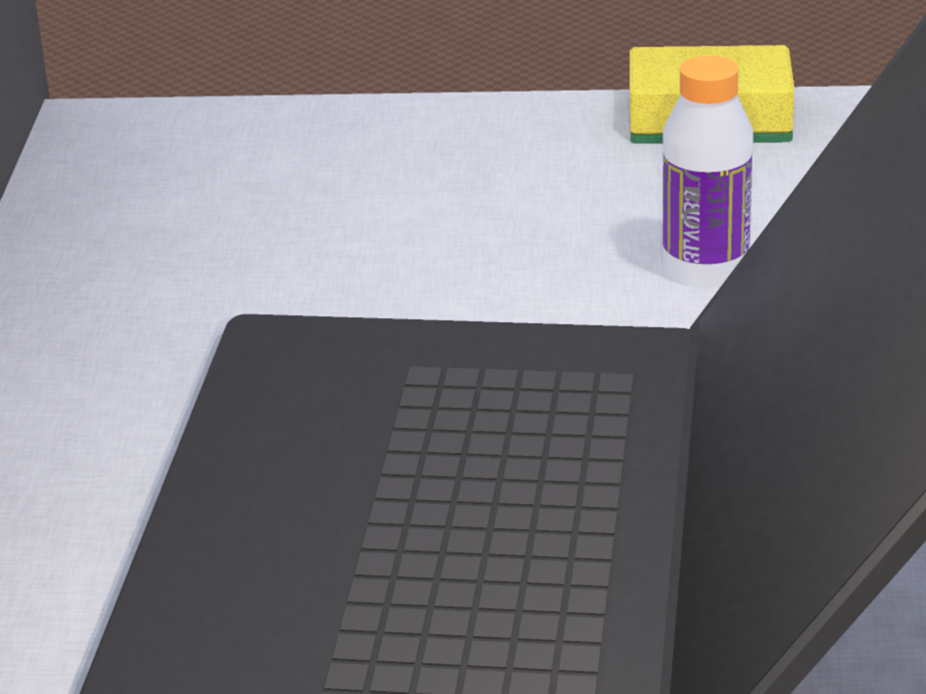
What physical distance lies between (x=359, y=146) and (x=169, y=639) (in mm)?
475

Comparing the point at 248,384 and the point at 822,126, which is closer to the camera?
the point at 248,384

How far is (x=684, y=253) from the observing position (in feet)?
4.078

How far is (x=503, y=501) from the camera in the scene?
3.524 feet

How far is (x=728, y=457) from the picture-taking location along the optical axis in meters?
1.030

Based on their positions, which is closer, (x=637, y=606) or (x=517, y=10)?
(x=637, y=606)

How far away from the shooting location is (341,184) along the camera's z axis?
1.365 m

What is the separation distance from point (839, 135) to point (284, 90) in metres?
2.506

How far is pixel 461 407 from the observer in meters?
1.141

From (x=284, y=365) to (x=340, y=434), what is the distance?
0.070 m

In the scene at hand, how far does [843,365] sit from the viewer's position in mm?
951

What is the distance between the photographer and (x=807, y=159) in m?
1.368

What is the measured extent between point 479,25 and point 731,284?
8.592 feet

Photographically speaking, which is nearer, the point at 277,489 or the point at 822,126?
the point at 277,489

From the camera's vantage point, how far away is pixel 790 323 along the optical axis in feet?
3.425

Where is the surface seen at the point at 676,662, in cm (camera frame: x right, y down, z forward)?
(8.7, 12.8, 95.8)

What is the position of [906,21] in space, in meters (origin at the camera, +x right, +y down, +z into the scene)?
(0.691, -0.508, 3.684)
